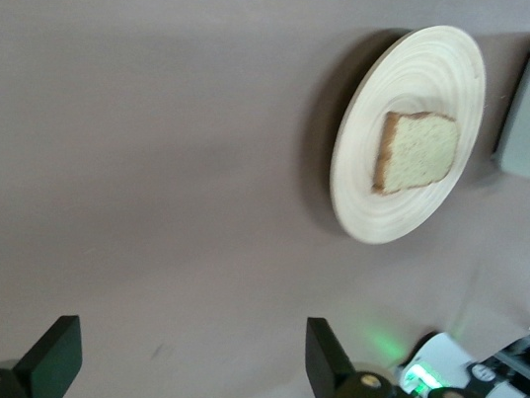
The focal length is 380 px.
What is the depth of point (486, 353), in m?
1.128
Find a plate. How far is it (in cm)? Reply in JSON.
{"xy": [420, 72], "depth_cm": 49.9}
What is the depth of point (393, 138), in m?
0.508
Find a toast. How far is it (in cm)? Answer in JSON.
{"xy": [416, 151], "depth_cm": 53.8}
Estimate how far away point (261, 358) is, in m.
0.587
